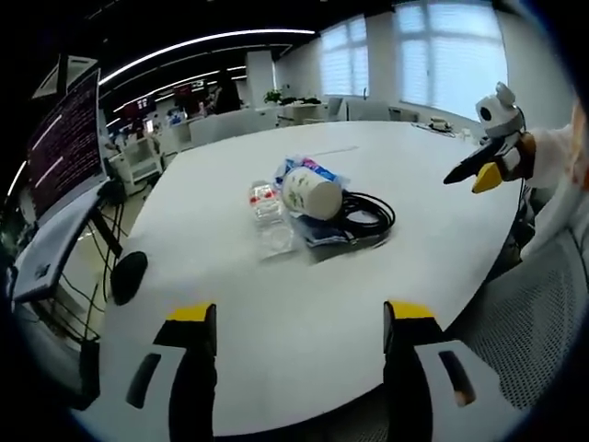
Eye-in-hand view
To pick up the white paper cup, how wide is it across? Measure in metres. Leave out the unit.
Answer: 0.054
